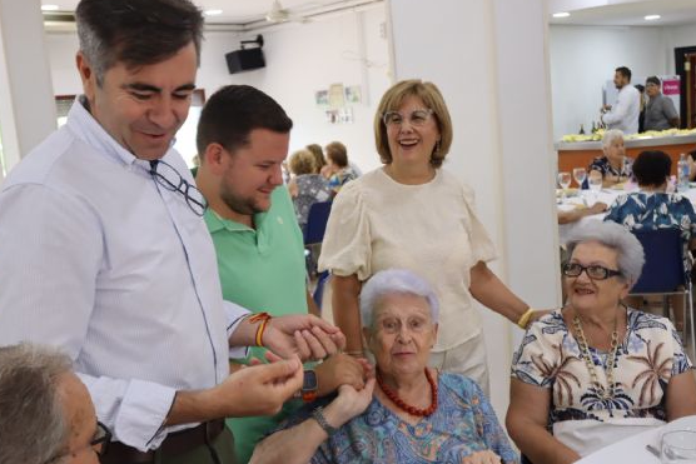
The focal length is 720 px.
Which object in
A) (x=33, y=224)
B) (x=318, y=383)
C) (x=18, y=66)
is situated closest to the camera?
(x=33, y=224)

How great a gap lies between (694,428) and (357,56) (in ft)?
35.5

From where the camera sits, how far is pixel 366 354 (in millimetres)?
2359

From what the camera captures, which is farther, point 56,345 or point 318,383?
point 318,383

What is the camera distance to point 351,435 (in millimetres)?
2023

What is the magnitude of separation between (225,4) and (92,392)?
1050cm

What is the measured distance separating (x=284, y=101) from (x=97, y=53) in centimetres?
1269

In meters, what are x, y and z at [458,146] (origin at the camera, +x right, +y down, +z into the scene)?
(0.54, -0.42, 3.52)

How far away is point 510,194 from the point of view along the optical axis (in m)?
3.46

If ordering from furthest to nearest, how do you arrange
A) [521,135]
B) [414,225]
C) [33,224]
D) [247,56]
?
[247,56]
[521,135]
[414,225]
[33,224]

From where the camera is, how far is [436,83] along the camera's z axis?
3.50 metres

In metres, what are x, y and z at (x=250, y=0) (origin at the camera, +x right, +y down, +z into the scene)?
(-1.43, -3.42, 10.67)

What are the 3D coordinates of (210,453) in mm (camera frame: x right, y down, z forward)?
(-299, 483, 1580)

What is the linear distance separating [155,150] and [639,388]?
1.63 metres

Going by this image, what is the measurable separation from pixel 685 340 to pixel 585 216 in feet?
3.71

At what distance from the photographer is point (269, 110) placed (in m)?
1.90

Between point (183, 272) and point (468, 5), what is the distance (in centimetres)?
239

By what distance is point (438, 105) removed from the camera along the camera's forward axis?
103 inches

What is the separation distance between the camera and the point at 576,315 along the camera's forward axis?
233cm

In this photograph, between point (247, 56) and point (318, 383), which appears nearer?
point (318, 383)

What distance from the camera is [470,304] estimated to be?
2597mm

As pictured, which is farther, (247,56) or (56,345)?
(247,56)

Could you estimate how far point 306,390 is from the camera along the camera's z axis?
1.92 metres
